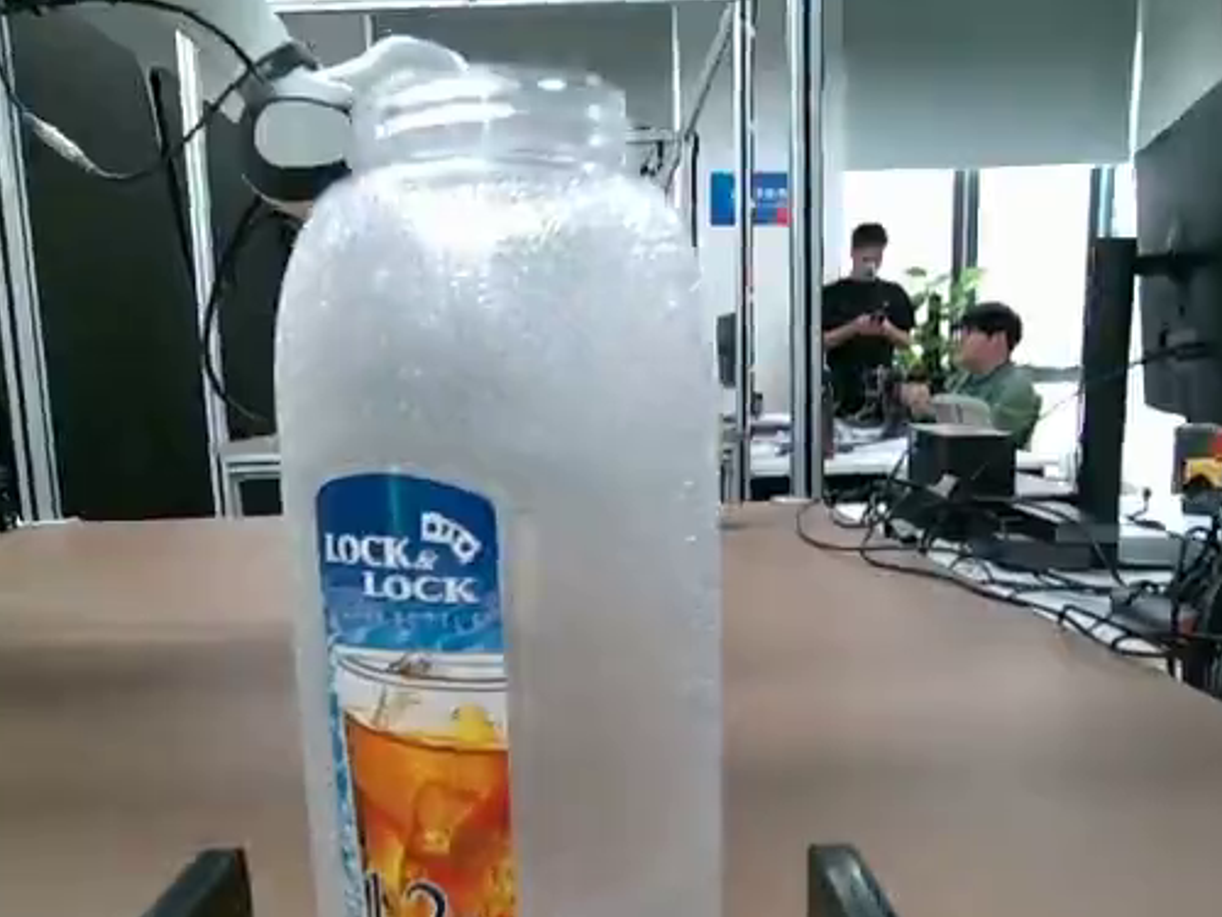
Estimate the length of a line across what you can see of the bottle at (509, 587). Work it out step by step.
Real size ~ 8.1 cm
Opposite edges: (296, 590), (716, 586)
Apparent size = sqrt((716 - 296)**2 + (590 - 586)**2) = 420 px
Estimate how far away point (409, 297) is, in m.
0.158
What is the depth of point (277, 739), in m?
0.516
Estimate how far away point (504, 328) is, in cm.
15.7
